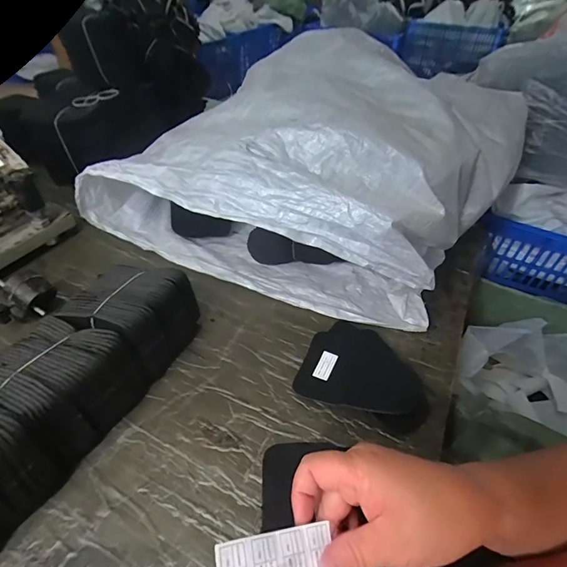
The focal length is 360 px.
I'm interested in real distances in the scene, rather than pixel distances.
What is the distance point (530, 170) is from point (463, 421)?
0.47m

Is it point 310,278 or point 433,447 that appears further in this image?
point 310,278

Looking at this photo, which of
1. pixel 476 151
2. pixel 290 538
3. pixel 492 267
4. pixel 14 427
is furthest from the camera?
pixel 492 267

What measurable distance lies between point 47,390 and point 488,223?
804 mm

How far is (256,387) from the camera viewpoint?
1.578 feet

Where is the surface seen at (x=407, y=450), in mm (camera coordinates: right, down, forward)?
(146, 197, 423)

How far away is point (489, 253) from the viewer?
0.79 meters

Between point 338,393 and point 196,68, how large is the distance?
0.93 meters

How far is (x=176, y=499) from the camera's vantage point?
38.4cm

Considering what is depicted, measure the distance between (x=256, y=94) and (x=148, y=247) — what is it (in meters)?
0.33

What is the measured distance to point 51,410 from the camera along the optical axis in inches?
14.18

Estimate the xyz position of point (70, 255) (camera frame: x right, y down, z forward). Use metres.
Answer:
(-0.389, -0.051, 0.658)

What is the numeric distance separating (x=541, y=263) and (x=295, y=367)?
0.62m

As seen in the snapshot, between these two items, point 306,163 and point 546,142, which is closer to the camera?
point 306,163

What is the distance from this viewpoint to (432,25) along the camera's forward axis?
1.79 m

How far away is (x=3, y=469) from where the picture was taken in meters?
0.32

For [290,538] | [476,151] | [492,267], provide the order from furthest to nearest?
1. [492,267]
2. [476,151]
3. [290,538]

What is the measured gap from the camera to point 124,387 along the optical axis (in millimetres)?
432

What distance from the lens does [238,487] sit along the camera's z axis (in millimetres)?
394

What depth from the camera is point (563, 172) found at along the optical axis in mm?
656

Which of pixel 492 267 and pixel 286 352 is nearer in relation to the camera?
pixel 286 352

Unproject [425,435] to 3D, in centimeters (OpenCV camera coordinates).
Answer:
(16.9, 18.1, 43.0)

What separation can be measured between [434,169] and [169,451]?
46.2 centimetres
